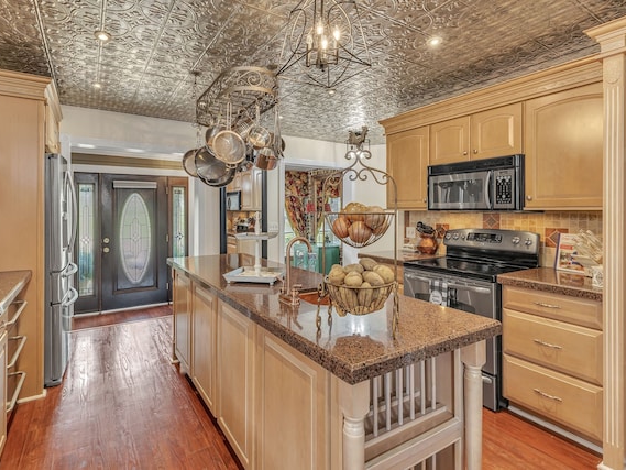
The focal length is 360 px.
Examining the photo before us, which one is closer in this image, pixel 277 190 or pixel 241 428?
pixel 241 428

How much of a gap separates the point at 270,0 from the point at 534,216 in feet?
8.23

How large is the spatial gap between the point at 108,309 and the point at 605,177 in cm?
558

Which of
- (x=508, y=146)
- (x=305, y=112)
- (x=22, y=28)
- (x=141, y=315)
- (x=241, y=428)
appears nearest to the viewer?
(x=241, y=428)

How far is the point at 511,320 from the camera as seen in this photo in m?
2.46

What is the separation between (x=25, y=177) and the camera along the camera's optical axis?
98.5 inches

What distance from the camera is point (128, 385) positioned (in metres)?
2.82

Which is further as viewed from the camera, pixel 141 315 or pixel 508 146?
pixel 141 315

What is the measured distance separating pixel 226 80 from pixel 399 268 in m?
2.23

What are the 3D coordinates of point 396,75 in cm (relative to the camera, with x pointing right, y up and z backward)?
(68, 131, -300)

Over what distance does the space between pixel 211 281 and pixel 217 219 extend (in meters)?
2.94

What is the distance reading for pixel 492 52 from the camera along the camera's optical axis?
2.61 meters

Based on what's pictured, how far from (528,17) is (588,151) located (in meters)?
0.93

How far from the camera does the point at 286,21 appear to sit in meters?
2.13

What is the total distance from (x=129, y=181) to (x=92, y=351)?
98.5 inches

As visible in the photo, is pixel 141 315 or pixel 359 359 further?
pixel 141 315

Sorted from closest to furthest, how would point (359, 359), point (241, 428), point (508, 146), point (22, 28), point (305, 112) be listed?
point (359, 359) → point (241, 428) → point (22, 28) → point (508, 146) → point (305, 112)

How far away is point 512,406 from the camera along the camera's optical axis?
2558 millimetres

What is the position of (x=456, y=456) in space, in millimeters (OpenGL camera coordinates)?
(551, -856, -1419)

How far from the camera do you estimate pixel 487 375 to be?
2577 millimetres

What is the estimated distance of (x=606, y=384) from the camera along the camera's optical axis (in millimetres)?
1939

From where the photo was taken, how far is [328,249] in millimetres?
6788

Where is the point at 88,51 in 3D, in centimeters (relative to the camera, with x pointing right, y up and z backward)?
(-156, 127, -245)
